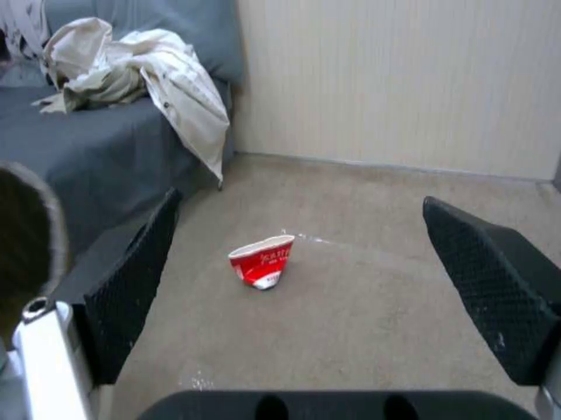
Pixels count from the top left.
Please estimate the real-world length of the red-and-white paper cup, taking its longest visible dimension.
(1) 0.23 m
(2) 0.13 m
2
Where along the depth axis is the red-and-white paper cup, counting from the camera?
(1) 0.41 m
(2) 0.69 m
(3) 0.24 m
2
